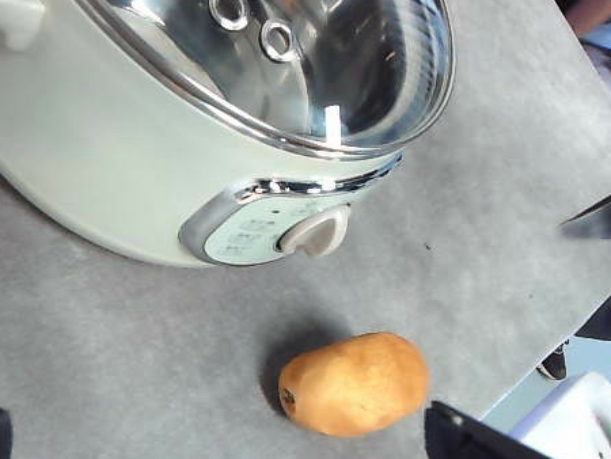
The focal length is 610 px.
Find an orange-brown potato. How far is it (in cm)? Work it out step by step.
Position in the image: (349, 387)
Endpoints: (285, 408), (425, 364)
Size in pixels = √((425 − 285)² + (408 − 364)²) = 147 px
Actual size ≈ 8.6 cm
Depth = focal length × actual size ÷ size in pixels = 610 × 8.6 ÷ 147 = 35.7 cm
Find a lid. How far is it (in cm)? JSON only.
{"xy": [325, 65], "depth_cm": 39.3}
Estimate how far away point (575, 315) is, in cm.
57.5
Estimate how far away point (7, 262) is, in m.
0.310
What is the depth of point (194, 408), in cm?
33.6
